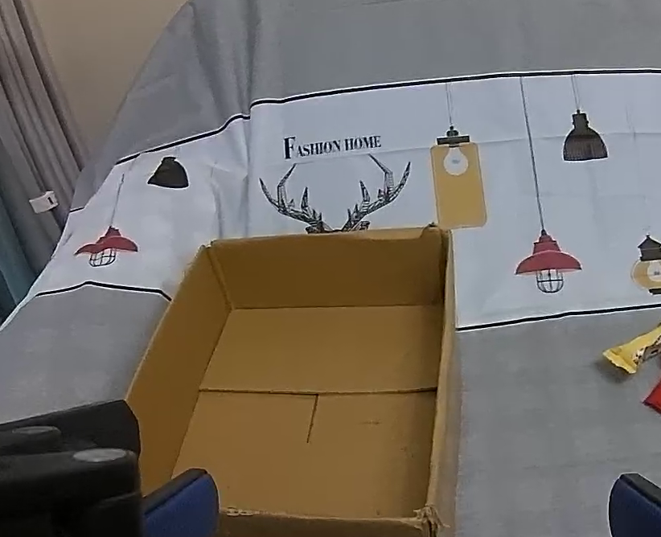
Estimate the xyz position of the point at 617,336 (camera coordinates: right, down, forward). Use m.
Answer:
(0.314, 0.071, 0.605)

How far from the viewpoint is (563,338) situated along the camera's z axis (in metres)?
0.625

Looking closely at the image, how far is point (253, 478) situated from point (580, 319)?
39.8 cm

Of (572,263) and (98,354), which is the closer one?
(98,354)

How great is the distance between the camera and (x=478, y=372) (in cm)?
62.1

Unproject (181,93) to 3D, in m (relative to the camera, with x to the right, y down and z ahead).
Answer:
(-0.226, -0.261, 0.856)

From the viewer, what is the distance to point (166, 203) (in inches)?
29.44

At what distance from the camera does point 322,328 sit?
0.679 meters

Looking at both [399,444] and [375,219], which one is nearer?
[399,444]

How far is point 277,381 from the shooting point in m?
0.631

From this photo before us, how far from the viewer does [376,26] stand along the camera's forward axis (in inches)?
29.93

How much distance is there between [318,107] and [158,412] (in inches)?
17.06

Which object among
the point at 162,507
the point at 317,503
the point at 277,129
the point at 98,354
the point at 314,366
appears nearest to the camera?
the point at 162,507

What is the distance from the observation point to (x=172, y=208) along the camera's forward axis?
29.32 inches

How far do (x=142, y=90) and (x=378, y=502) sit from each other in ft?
2.285

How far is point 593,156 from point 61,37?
3.346 feet

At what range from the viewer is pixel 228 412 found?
0.610 m

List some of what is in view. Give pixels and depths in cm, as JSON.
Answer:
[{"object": "yellow bar", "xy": [650, 344], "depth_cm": 56.0}]
